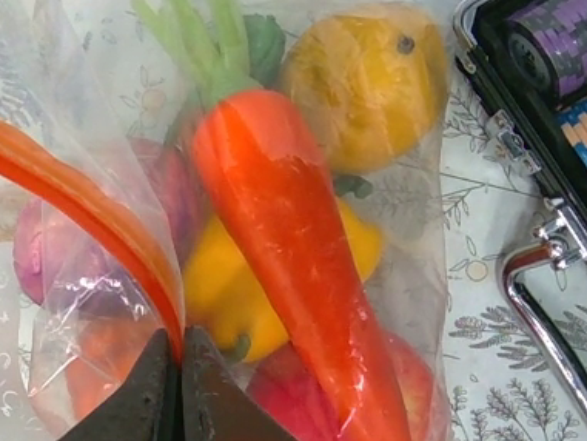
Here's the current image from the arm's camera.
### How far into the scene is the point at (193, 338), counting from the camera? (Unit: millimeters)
134 mm

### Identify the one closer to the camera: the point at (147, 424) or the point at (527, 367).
the point at (147, 424)

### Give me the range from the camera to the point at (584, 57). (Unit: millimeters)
274 mm

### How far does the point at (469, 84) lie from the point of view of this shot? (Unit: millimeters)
300 mm

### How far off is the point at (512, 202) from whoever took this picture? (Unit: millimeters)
316 mm

